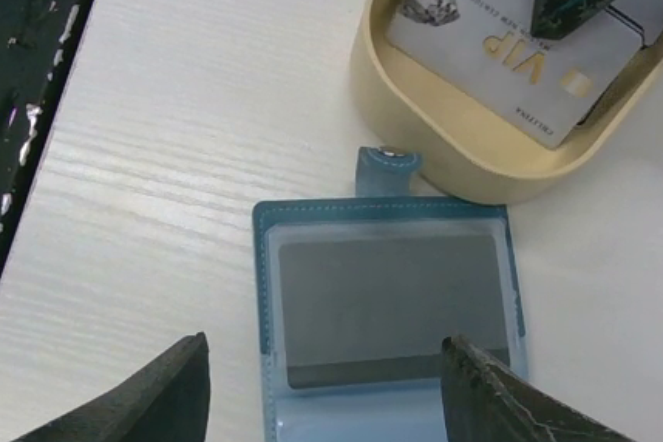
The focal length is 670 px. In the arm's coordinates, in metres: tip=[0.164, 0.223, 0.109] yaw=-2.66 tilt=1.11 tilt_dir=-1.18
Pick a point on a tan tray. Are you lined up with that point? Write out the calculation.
Tan tray: pixel (490, 166)
Spot straight below the gripper: (281, 375)
Error right in the picture ≈ 0.073 m
Error up in the picture ≈ 0.075 m
Picture right, in the arm's axes = (cos(yaw), sin(yaw)) = (cos(-2.66), sin(-2.66)) = (-0.886, -0.463)
Picture up, in the arm's axes = (-sin(yaw), cos(yaw)) = (0.463, -0.886)
Move = error right × picture right + error up × picture up = 0.073 × (-0.886, -0.463) + 0.075 × (0.463, -0.886) = (-0.030, -0.100) m
Goal = tip + move = (0.164, 0.223) + (-0.030, -0.100) = (0.134, 0.123) m
Distance to move = √((-0.030)² + (-0.100)²) = 0.104 m
Lined up (within 0.02 m)? 0.104 ≥ 0.02, so no
